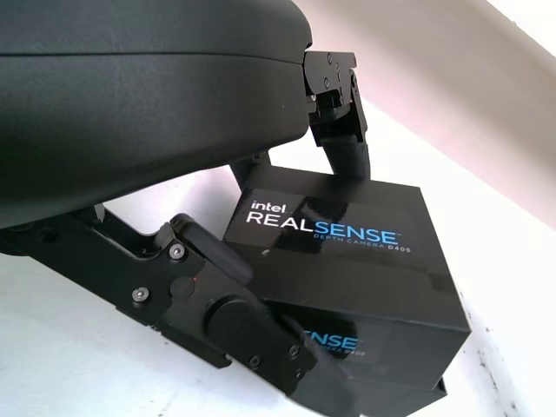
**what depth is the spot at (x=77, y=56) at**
Approximately 0.046 m

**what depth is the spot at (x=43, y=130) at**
Approximately 0.045 m

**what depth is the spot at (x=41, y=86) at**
Approximately 0.044 m

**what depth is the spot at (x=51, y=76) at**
Approximately 0.045 m

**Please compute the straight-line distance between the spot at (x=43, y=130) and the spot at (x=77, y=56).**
Approximately 0.011 m

